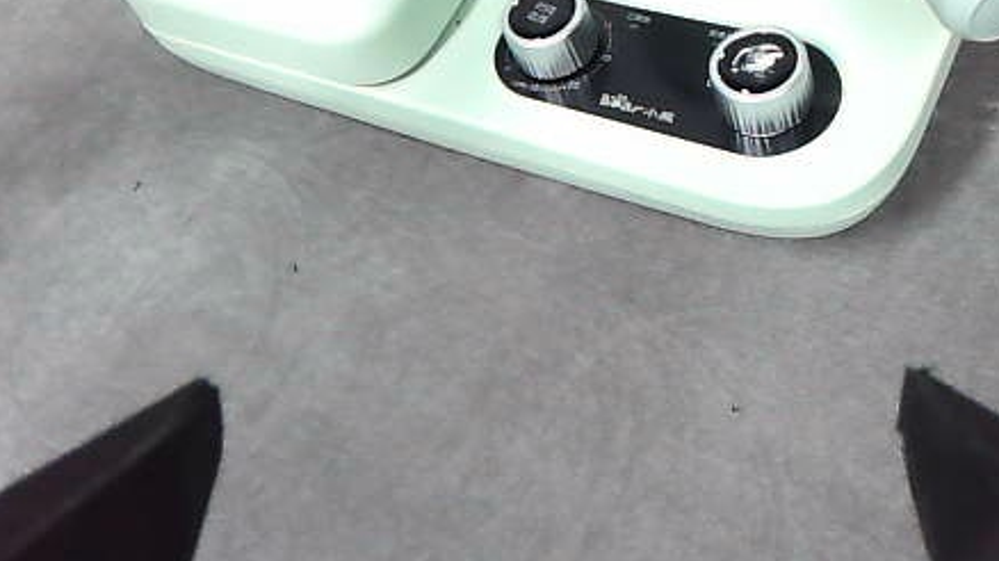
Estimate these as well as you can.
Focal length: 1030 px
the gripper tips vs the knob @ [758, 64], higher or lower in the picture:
lower
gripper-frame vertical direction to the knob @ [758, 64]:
down
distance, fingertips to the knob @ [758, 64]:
24.2 centimeters
